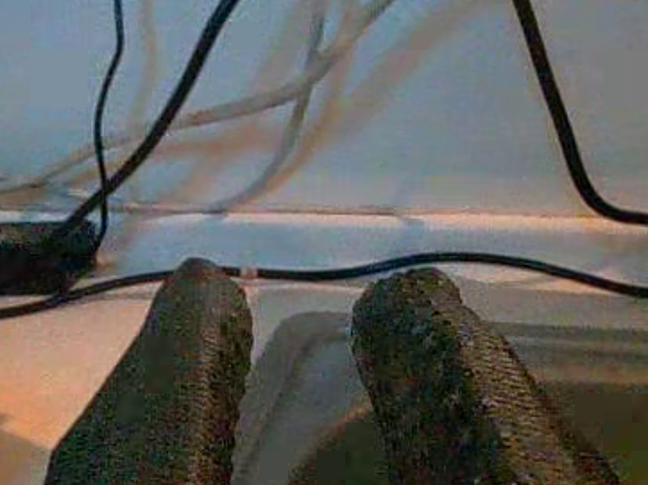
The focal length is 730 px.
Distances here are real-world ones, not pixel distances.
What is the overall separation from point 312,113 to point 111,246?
5.80 inches

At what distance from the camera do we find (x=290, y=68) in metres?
0.375

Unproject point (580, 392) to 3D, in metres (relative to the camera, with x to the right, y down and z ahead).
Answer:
(0.107, 0.063, 0.311)

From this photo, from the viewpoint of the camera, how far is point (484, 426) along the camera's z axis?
6.9cm

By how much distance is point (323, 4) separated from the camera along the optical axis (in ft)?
1.114

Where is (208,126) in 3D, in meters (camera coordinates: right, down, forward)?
(-0.065, -0.065, 0.401)

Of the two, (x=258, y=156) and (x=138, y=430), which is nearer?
(x=138, y=430)

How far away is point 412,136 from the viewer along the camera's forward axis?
0.384 m

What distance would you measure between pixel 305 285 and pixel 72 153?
0.156 m

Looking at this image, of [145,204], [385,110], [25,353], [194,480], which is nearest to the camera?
[194,480]

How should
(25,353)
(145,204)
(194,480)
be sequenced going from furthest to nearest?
(145,204) > (25,353) > (194,480)

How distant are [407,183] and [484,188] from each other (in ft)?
0.132

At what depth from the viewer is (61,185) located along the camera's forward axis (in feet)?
1.396

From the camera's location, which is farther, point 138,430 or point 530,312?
point 530,312

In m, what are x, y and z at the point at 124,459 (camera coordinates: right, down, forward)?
(-0.018, 0.019, 0.063)

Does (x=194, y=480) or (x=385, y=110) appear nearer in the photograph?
(x=194, y=480)

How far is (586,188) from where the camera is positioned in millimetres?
310

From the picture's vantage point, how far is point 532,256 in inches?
15.18

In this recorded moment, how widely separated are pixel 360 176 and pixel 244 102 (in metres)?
0.085

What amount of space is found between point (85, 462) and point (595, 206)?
28.7 centimetres

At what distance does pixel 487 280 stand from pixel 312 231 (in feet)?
0.322

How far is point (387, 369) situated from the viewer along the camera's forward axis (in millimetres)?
95

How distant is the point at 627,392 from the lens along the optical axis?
1.016 ft
